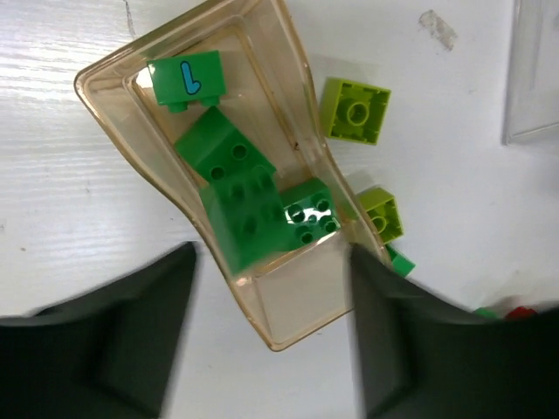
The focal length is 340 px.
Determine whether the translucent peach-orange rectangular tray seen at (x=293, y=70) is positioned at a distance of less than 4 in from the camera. no
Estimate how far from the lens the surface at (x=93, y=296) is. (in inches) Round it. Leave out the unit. 3
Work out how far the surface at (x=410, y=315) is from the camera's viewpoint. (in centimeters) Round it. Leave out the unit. 7
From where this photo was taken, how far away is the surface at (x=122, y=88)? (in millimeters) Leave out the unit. 174
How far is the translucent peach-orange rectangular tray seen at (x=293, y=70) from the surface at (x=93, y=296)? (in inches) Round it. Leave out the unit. 6
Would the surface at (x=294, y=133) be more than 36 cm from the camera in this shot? no
